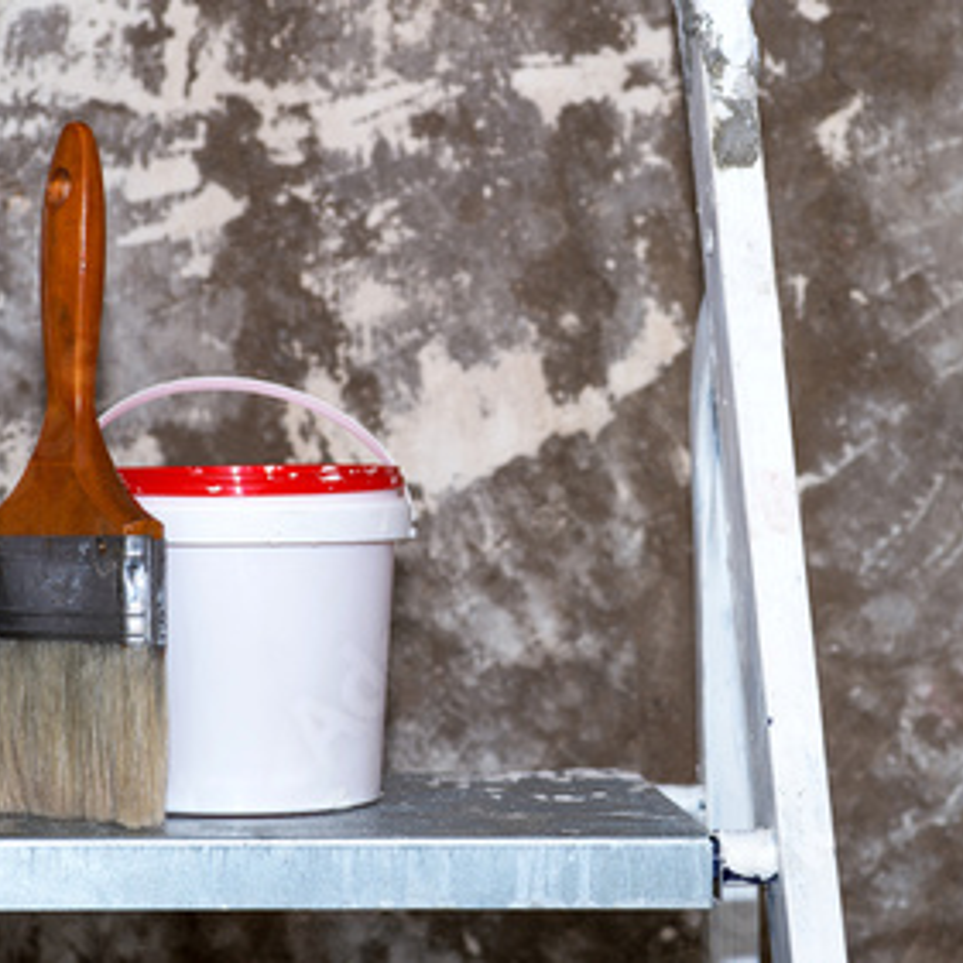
what depth is the wooden paintbrush handle at (70, 368) at
112.3 centimetres.
what depth is the paintbrush at
110.6 centimetres.
what depth is the red bucket lid at
116.1 centimetres.
what depth is the spot at pixel (807, 351) at
163.7 centimetres.
what depth is the spot at pixel (323, 652) at
117.5 centimetres.
